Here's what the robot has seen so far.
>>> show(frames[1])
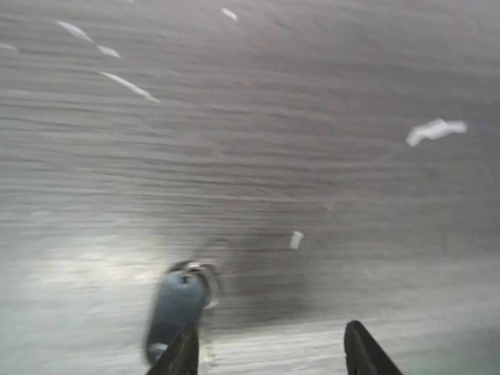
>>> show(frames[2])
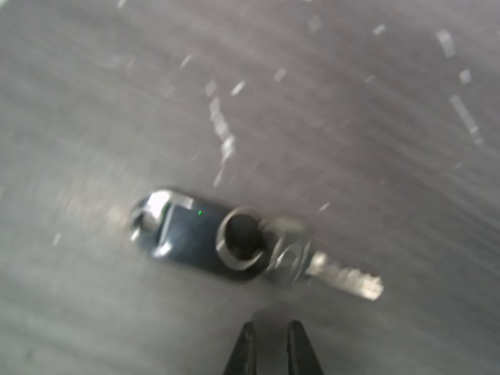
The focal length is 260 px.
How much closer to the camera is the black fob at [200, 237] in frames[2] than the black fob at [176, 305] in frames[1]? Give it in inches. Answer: 1.2 inches
